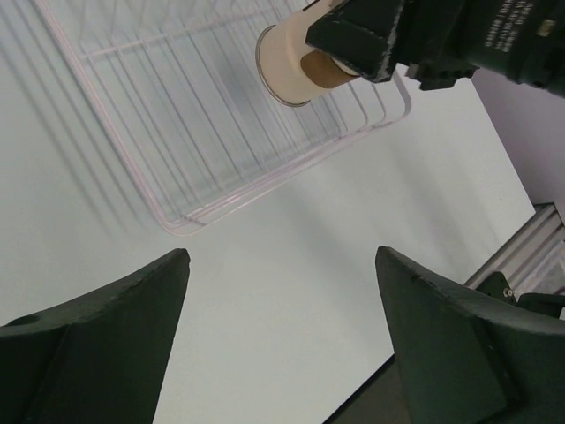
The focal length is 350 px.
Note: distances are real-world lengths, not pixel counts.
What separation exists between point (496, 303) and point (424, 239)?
46.7 centimetres

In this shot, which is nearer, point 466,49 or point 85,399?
point 85,399

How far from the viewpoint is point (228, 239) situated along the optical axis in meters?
0.41

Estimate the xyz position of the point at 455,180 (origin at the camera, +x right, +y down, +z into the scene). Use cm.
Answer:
(28.1, -5.6, 56.6)

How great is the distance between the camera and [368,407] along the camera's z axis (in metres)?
0.45

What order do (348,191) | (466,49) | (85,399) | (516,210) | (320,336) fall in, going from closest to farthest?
(85,399) → (466,49) → (320,336) → (348,191) → (516,210)

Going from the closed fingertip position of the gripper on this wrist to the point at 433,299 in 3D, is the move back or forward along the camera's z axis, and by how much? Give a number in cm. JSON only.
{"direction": "back", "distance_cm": 5.7}

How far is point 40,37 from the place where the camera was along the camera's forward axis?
0.35 metres

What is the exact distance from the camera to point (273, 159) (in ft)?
1.44

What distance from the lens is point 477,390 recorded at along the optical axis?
0.07 metres

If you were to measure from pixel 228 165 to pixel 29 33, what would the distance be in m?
0.24

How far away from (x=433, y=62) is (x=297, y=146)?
0.861 ft

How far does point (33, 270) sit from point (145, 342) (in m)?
0.30

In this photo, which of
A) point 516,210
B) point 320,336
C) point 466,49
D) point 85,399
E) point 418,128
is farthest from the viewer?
point 516,210

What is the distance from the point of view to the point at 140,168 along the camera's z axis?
1.235 feet

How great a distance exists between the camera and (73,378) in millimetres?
69

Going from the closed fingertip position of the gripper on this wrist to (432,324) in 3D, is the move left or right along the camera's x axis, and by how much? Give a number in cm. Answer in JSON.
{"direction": "right", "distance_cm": 4.2}

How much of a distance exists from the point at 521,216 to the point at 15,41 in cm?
77.3

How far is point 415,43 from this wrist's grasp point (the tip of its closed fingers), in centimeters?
15.4

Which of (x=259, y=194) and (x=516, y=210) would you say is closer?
(x=259, y=194)

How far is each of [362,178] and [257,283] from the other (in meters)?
0.21

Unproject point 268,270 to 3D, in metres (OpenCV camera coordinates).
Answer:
(-0.020, 0.068, 0.421)

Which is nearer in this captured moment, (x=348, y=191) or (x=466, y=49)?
(x=466, y=49)

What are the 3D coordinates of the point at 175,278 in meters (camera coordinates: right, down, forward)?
(-0.042, 0.024, 0.131)

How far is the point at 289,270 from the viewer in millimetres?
431

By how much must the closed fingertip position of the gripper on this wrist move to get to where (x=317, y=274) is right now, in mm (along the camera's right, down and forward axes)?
(43, 59, 296)

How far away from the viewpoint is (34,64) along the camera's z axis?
34.7 cm
